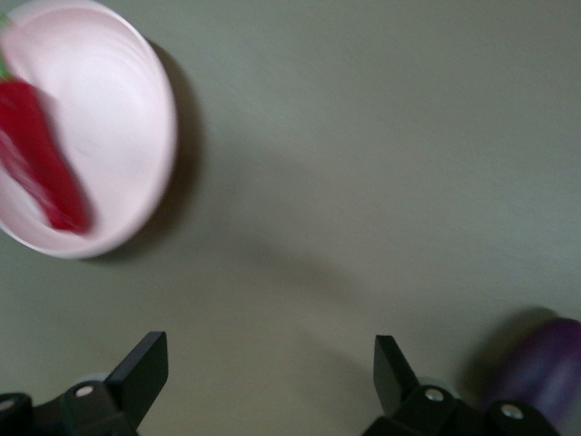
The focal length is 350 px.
Query: From the camera's point of view, which way should the gripper move to reach the chili pepper located at column 31, row 158, left or right?
Result: Left
Query: Suppose the chili pepper located at column 31, row 158 is slid to the right in the camera's view while the gripper stays still. Relative to the gripper, is the chili pepper located at column 31, row 158 moving away from it or toward it?
Result: Toward it
Query: Imagine wiping the image blank with a sideways stroke beginning at the left border. Does the round shallow pale pink plate located at column 100, row 77 vanish ahead of the centre point?
Result: Yes
